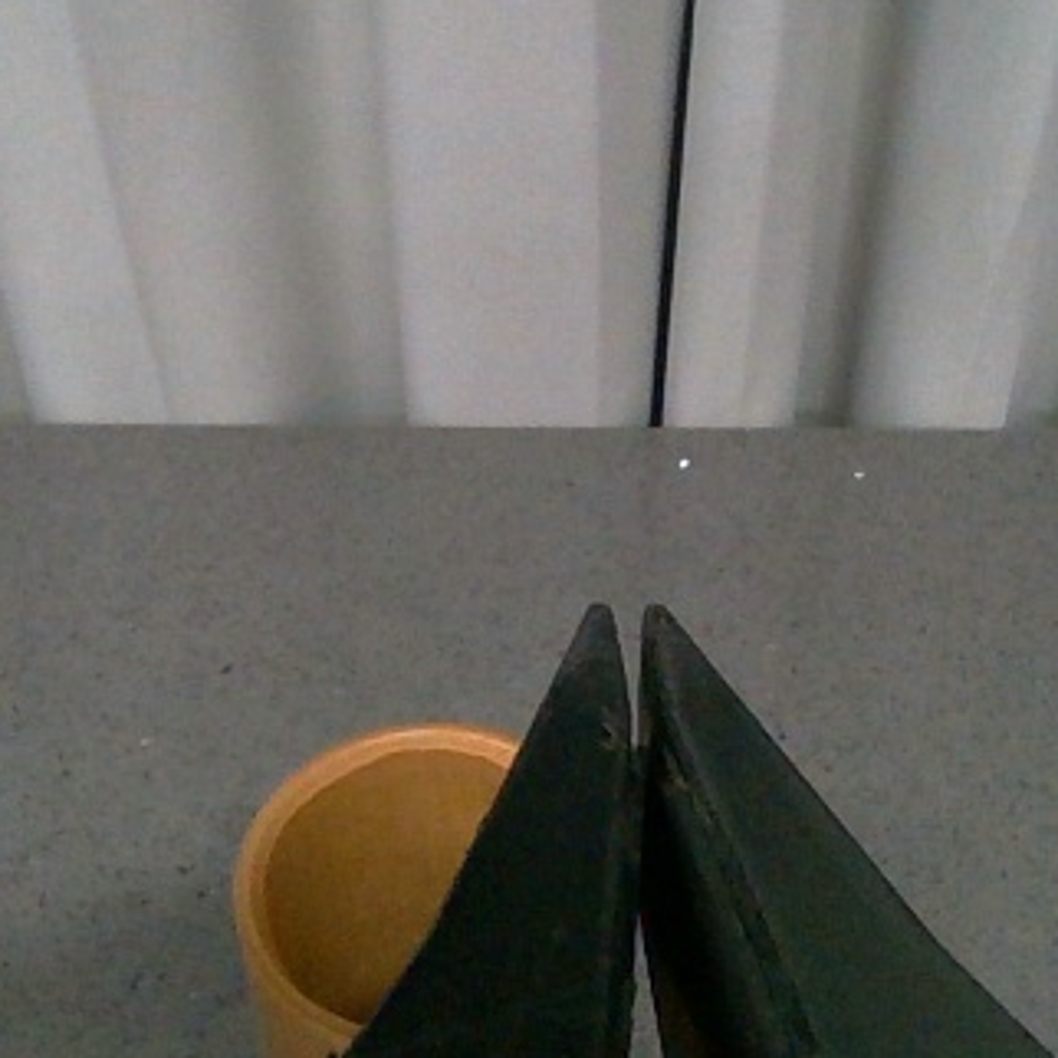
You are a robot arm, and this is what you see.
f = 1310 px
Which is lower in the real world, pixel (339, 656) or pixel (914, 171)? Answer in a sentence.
The one that's lower is pixel (339, 656).
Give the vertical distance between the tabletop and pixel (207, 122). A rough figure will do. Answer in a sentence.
Measured up from the tabletop, pixel (207, 122) is at 16 cm.
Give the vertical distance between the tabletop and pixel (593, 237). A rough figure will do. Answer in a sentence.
Pixel (593, 237) is 11 cm above the tabletop.
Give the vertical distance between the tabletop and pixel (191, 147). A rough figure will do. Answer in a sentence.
Measured up from the tabletop, pixel (191, 147) is at 15 cm.
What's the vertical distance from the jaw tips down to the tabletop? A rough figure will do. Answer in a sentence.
The tool tip's height over the tabletop is 29 cm.
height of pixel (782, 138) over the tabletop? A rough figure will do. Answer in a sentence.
Pixel (782, 138) is 16 cm above the tabletop.
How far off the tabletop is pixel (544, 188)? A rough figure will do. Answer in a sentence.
Relative to the tabletop, the height of pixel (544, 188) is 14 cm.
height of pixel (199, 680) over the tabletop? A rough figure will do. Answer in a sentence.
Relative to the tabletop, the height of pixel (199, 680) is 0 cm.
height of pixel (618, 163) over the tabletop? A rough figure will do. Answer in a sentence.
Pixel (618, 163) is 15 cm above the tabletop.
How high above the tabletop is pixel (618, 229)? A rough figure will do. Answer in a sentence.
Relative to the tabletop, the height of pixel (618, 229) is 11 cm.
